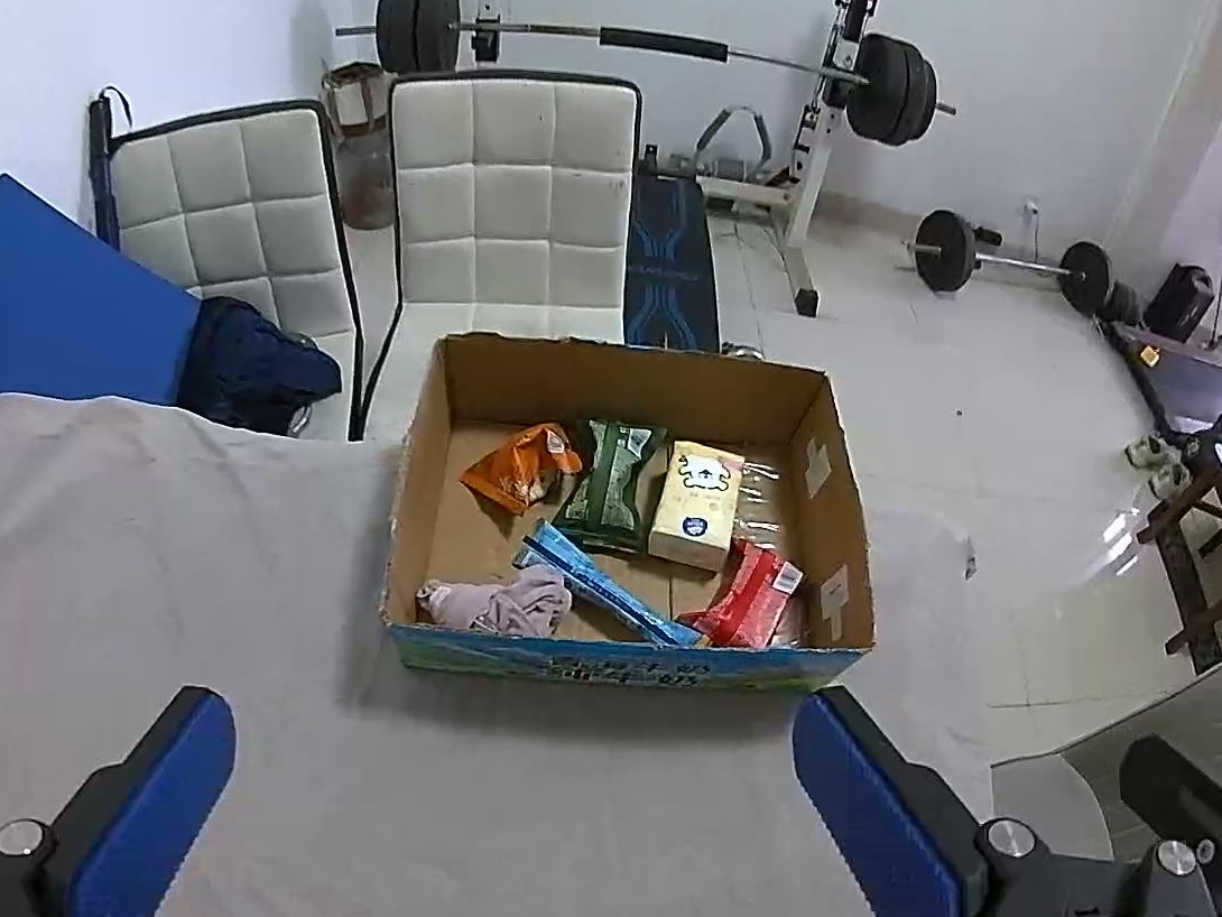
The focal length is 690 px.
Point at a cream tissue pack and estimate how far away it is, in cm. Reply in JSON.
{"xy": [695, 503], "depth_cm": 51.0}
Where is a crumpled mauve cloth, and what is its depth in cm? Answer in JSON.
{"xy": [499, 602], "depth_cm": 46.4}
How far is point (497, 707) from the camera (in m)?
0.473
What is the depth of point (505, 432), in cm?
59.9
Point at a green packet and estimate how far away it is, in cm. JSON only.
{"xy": [612, 484], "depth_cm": 52.6}
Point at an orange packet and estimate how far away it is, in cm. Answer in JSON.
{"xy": [524, 464], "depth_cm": 53.6}
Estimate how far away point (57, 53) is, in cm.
64.0
